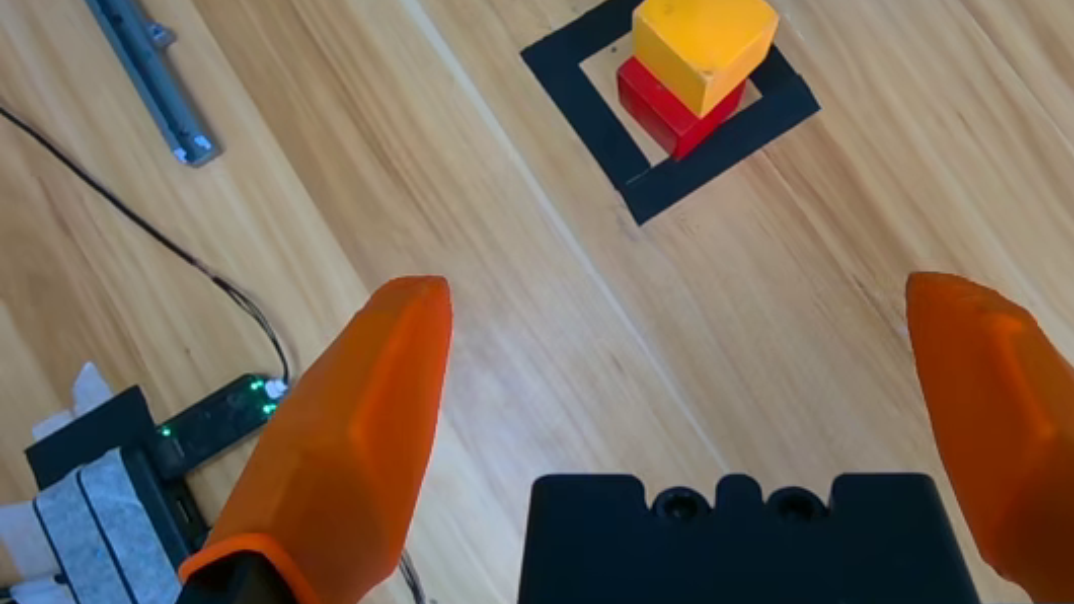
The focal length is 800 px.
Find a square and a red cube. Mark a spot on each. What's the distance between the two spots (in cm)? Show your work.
Square: at (645, 185), depth ≈ 36.7 cm
Red cube: at (655, 108), depth ≈ 33.9 cm
Gap across the image ≈ 3.1 cm
Depth gap = 36.7 - 33.9 = 2.8 cm
Distance = sqrt(gap across the image^2 + depth gap^2) = sqrt(3.1^2 + 2.8^2) = 4.2 cm
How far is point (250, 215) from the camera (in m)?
0.365
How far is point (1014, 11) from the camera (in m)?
0.380
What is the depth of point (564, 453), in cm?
34.8
